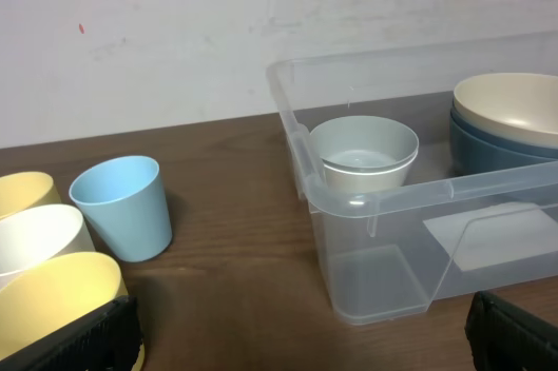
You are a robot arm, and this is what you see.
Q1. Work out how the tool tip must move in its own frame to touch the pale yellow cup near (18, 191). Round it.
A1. left by 26 centimeters; down by 7 centimeters; forward by 22 centimeters

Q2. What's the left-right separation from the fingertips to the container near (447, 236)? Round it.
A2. right by 10 centimeters

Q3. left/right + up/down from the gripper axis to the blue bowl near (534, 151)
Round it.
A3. right by 21 centimeters; down by 3 centimeters

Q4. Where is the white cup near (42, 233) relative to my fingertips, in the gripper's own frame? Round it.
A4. left by 21 centimeters; down by 8 centimeters; forward by 17 centimeters

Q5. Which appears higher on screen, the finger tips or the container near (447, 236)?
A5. the container near (447, 236)

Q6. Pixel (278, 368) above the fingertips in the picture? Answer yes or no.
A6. no

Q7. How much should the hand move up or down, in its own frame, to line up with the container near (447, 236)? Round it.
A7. down by 5 centimeters

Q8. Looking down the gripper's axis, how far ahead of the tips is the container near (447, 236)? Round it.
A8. 11 centimeters

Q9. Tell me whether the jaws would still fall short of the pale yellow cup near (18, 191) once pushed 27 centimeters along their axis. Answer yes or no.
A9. no

